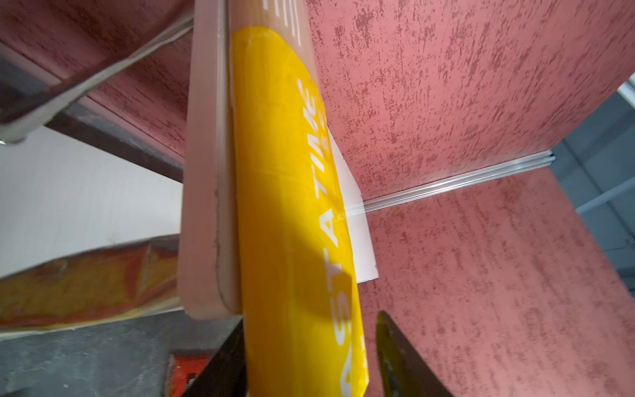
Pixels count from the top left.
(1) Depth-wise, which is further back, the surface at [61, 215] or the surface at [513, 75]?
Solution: The surface at [513, 75].
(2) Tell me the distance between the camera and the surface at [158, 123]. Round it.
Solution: Around 43 cm.
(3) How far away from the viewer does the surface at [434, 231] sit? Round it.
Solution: Around 79 cm.
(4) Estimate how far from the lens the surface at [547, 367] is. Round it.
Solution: Around 58 cm.
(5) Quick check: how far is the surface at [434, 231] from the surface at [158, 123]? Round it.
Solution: Around 84 cm.
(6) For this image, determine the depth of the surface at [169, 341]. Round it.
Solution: Around 38 cm.
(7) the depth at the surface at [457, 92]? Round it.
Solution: Around 44 cm.
